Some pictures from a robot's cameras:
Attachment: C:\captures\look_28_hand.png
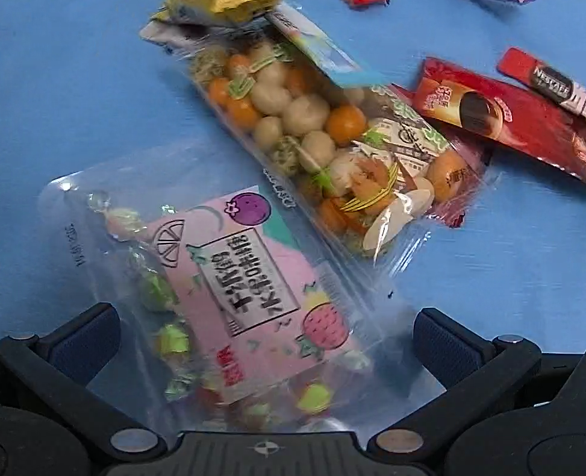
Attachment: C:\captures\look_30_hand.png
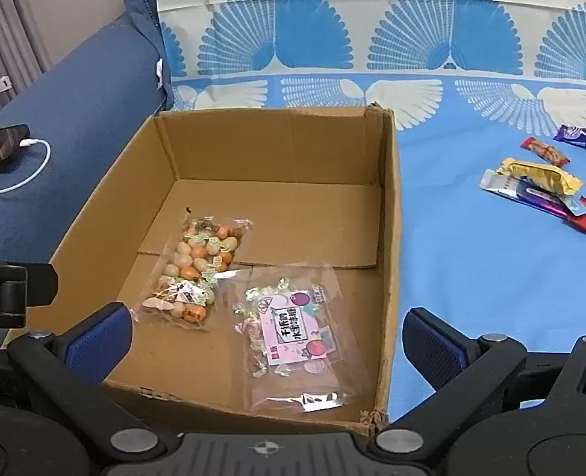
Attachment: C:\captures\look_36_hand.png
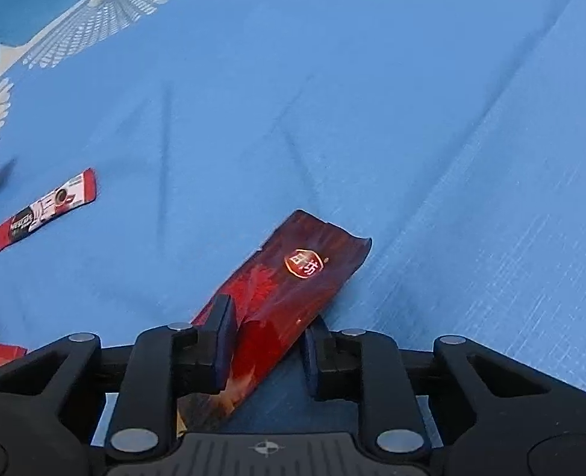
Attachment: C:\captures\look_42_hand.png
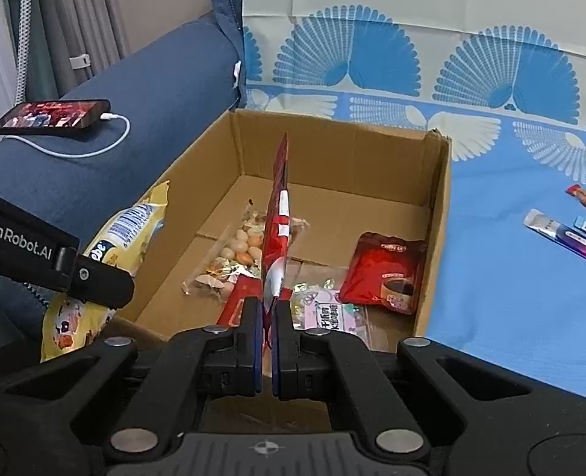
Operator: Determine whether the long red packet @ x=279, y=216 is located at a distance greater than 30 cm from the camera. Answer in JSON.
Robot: {"answer": false}
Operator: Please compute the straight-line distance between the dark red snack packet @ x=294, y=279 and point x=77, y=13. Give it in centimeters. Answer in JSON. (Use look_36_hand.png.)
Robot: {"answer_cm": 47.0}
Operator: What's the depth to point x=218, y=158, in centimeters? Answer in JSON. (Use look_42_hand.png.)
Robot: {"answer_cm": 55.3}
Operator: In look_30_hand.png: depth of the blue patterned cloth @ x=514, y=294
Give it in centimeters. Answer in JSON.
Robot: {"answer_cm": 41.8}
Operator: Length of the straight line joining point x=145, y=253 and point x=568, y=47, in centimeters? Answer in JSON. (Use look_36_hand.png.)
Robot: {"answer_cm": 23.8}
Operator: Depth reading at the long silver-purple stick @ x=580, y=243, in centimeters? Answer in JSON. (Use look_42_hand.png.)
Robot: {"answer_cm": 49.5}
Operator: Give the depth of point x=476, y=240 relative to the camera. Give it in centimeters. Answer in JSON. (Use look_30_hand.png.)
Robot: {"answer_cm": 47.6}
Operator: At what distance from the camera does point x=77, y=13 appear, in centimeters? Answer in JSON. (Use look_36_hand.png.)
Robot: {"answer_cm": 42.8}
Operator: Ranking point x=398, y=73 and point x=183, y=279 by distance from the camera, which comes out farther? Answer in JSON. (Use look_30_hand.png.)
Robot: {"answer": "point x=398, y=73"}
